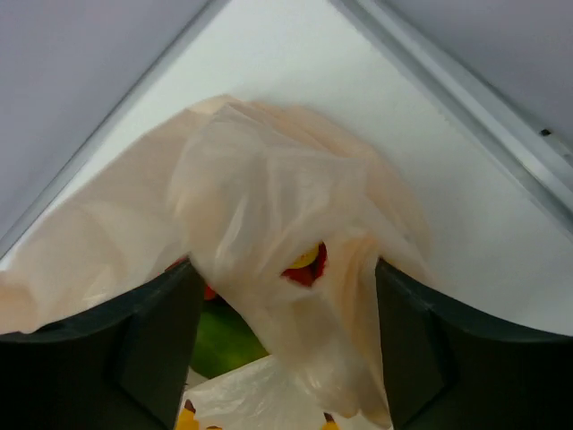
Say which is nearer to the lens: the surface at x=155, y=409 or the surface at x=456, y=225. Return JSON.
Answer: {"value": "surface at x=155, y=409"}
Taking depth into account, what's the distance between the surface at x=169, y=76 and the surface at x=570, y=204, in m? Return JSON.
Answer: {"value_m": 0.384}
Work out how far the surface at x=570, y=204 is from the camera's viewpoint. (in m) Return JSON.
Answer: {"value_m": 0.229}
How far is the surface at x=106, y=38 away from the surface at x=456, y=225, in m? Return JSON.
Answer: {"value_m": 0.364}
For this image, is the camera closer to the surface at x=364, y=98 or not, when compared with the surface at x=106, y=38? Return JSON.
Answer: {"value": true}
Give me the range from the camera to the surface at x=309, y=100. (in m) Return JSON.
Answer: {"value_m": 0.318}
